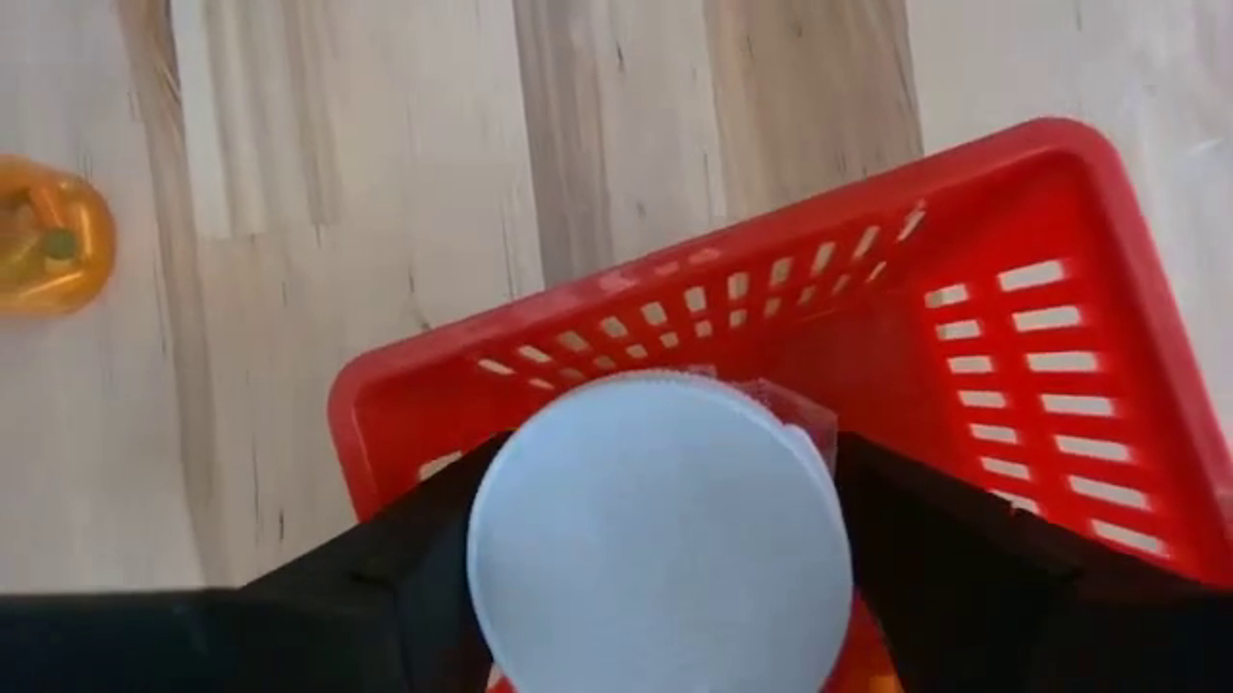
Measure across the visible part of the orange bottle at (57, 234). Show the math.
Physical size ≈ 3.6 cm
Edges: (57, 170), (57, 314)
Size in pixels = 314 - 170 = 144 px
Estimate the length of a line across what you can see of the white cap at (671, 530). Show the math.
Physical size ≈ 4.3 cm
Edges: (467, 530), (846, 530)
Size in pixels = 846 - 467 = 379 px
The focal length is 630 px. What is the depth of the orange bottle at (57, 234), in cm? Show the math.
Depth = focal length × physical size / size in pixels = 630 × 3.6 / 144 = 15.8 cm
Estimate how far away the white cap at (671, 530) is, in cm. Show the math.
Depth = focal length × physical size / size in pixels = 630 × 4.3 / 379 = 7.1 cm
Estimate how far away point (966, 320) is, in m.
0.12
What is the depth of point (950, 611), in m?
0.07
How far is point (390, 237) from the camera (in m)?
0.15
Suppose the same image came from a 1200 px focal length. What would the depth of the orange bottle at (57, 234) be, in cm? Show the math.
Depth = focal length × physical size / size in pixels = 1200 × 3.6 / 144 = 30.0 cm
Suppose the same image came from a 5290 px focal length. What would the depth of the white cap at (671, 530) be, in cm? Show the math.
Depth = focal length × physical size / size in pixels = 5290 × 4.3 / 379 = 60.0 cm
